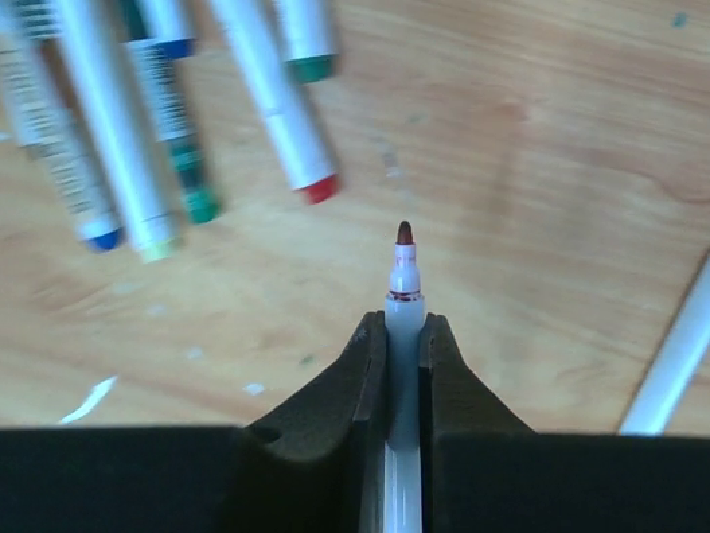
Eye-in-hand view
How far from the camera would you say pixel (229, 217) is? About 0.206 m.
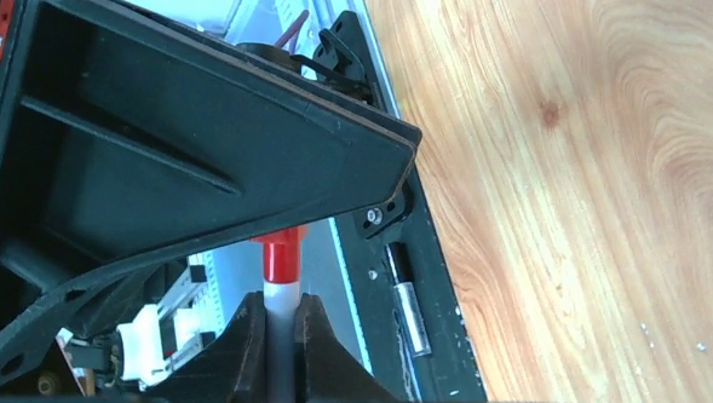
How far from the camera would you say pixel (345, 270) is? About 0.484 m.
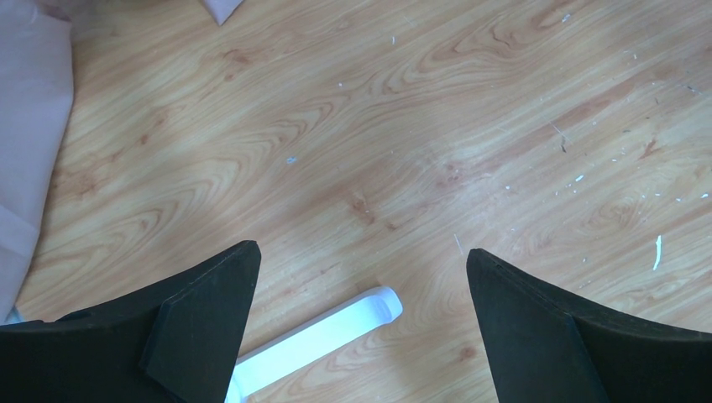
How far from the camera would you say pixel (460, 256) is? About 0.341 m.
